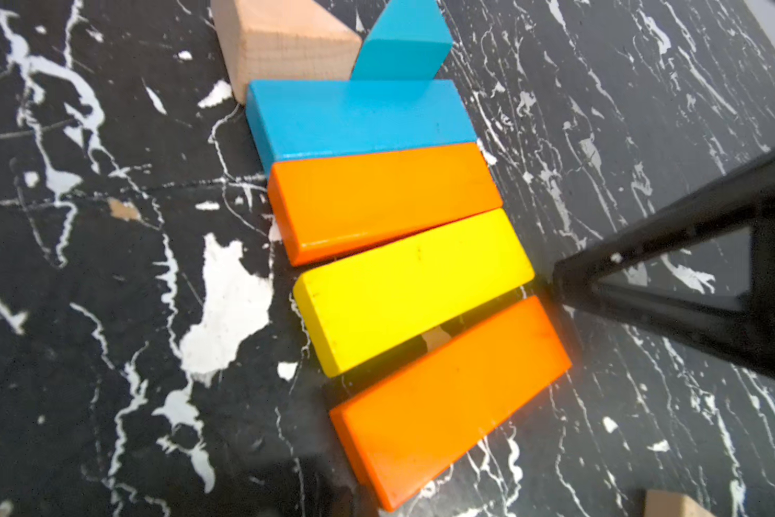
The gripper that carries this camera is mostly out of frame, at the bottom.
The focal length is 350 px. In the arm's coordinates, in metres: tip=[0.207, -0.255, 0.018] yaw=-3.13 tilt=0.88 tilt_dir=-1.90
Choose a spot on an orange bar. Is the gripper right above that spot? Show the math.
Orange bar: at (416, 422)
Where the gripper would land: (342, 498)
Gap right in the image ~ 0.017 m
Gap up in the image ~ 0.020 m
Image right, in the arm's axes = (cos(yaw), sin(yaw)) = (cos(-3.13), sin(-3.13)) = (-1.000, -0.012)
Image up, in the arm's axes = (-sin(yaw), cos(yaw)) = (0.012, -1.000)
Move = gap right * image right + gap up * image up = 0.017 * (-1.000, -0.012) + 0.020 * (0.012, -1.000) = (-0.017, -0.020) m
Goal = tip + move = (0.207, -0.255) + (-0.017, -0.020) = (0.190, -0.275) m
Length of the move = sqrt((-0.017)**2 + (-0.020)**2) = 0.026 m
Lined up (within 0.02 m)? 0.026 >= 0.02, so no
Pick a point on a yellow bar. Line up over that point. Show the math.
Yellow bar: at (381, 295)
Where the gripper would land: (342, 498)
Gap right in the image ~ 0.008 m
Gap up in the image ~ 0.056 m
Image right, in the arm's axes = (cos(yaw), sin(yaw)) = (cos(-3.13), sin(-3.13)) = (-1.000, -0.012)
Image up, in the arm's axes = (-sin(yaw), cos(yaw)) = (0.012, -1.000)
Move = gap right * image right + gap up * image up = 0.008 * (-1.000, -0.012) + 0.056 * (0.012, -1.000) = (-0.007, -0.056) m
Goal = tip + move = (0.207, -0.255) + (-0.007, -0.056) = (0.200, -0.311) m
Length of the move = sqrt((-0.007)**2 + (-0.056)**2) = 0.056 m
Lined up already (within 0.02 m)? 0.056 >= 0.02, so no
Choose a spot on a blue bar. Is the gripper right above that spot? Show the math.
Blue bar: at (308, 119)
Where the gripper would land: (342, 498)
Gap right in the image ~ -0.019 m
Gap up in the image ~ 0.111 m
Image right, in the arm's axes = (cos(yaw), sin(yaw)) = (cos(-3.13), sin(-3.13)) = (-1.000, -0.012)
Image up, in the arm's axes = (-sin(yaw), cos(yaw)) = (0.012, -1.000)
Move = gap right * image right + gap up * image up = -0.019 * (-1.000, -0.012) + 0.111 * (0.012, -1.000) = (0.020, -0.111) m
Goal = tip + move = (0.207, -0.255) + (0.020, -0.111) = (0.227, -0.366) m
Length of the move = sqrt(0.020**2 + (-0.111)**2) = 0.113 m
Lined up (within 0.02 m)? 0.113 >= 0.02, so no
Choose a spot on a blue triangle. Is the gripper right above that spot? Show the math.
Blue triangle: at (409, 42)
Where the gripper would land: (342, 498)
Gap right in the image ~ 0.013 m
Gap up in the image ~ 0.141 m
Image right, in the arm's axes = (cos(yaw), sin(yaw)) = (cos(-3.13), sin(-3.13)) = (-1.000, -0.012)
Image up, in the arm's axes = (-sin(yaw), cos(yaw)) = (0.012, -1.000)
Move = gap right * image right + gap up * image up = 0.013 * (-1.000, -0.012) + 0.141 * (0.012, -1.000) = (-0.011, -0.141) m
Goal = tip + move = (0.207, -0.255) + (-0.011, -0.141) = (0.196, -0.396) m
Length of the move = sqrt((-0.011)**2 + (-0.141)**2) = 0.141 m
Lined up (within 0.02 m)? 0.141 >= 0.02, so no
